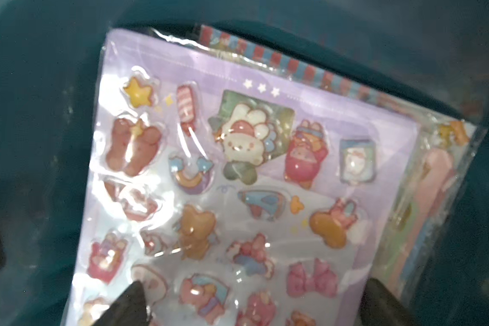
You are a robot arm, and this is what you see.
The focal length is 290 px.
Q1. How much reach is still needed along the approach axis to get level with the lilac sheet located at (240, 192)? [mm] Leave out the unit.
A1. 9

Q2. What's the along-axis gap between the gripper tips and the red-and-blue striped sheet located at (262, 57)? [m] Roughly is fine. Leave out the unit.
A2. 0.03

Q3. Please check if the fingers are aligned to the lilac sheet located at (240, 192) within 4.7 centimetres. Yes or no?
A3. yes

